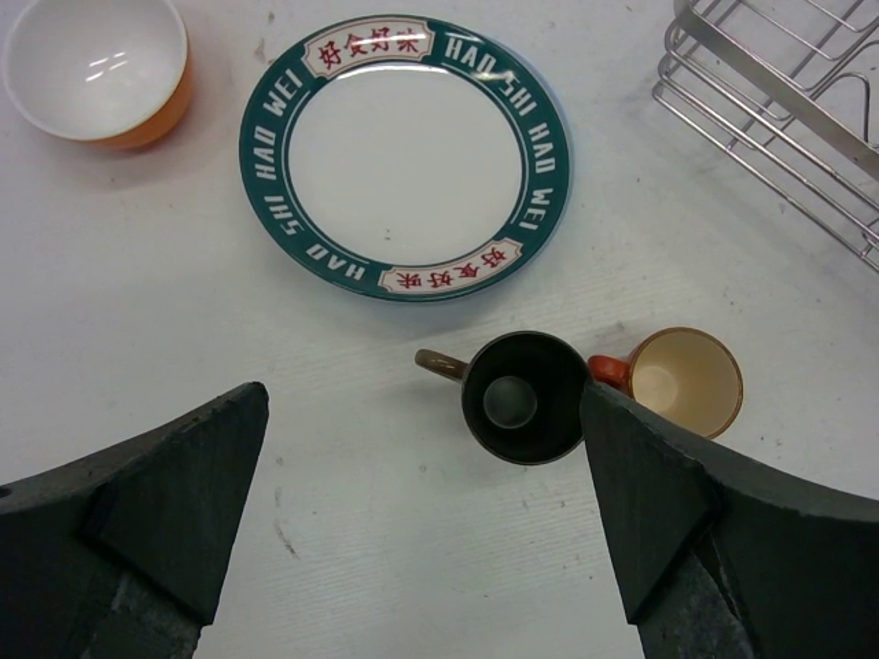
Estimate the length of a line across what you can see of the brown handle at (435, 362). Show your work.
Physical size ≈ 2.7 cm
Opposite edges: (417, 355), (463, 373)
Apparent size = √((463 − 417)² + (373 − 355)²) = 49 px
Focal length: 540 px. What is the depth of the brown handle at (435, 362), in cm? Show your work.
Distance = focal length × physical size ÷ apparent size = 540 × 2.7 ÷ 49 = 29.8 cm
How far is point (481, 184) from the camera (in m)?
0.35
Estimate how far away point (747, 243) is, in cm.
36.6
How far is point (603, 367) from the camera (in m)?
0.31
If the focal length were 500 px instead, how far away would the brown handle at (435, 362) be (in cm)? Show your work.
Distance = focal length × physical size ÷ apparent size = 500 × 2.7 ÷ 49 = 27.6 cm
